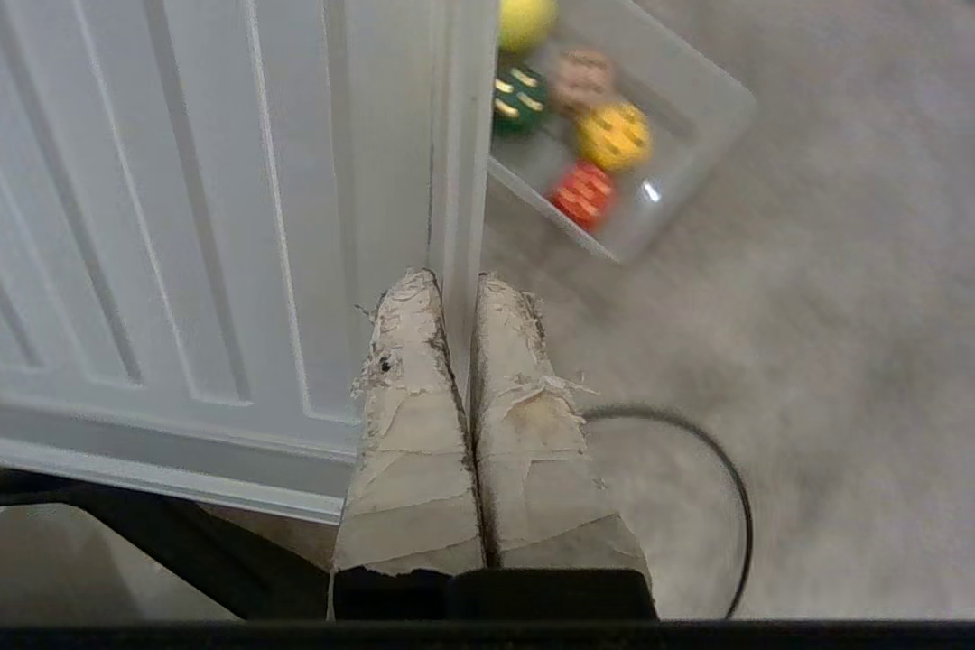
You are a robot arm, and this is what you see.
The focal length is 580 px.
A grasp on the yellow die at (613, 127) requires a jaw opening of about six centimetres.
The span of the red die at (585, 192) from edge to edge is five centimetres.
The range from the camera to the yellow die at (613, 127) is fifty centimetres.
